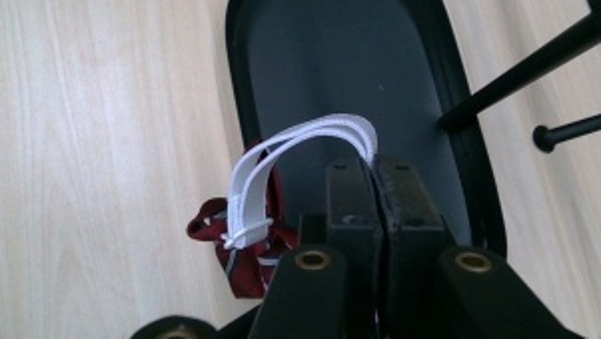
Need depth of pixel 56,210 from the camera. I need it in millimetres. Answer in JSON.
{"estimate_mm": 292}
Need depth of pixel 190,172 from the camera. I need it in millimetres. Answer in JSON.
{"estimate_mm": 301}
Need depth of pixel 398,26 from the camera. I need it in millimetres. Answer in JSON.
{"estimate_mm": 321}
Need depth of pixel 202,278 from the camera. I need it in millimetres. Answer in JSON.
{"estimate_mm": 292}
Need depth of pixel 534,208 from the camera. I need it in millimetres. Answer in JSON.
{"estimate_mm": 313}
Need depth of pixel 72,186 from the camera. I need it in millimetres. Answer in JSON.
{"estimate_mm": 295}
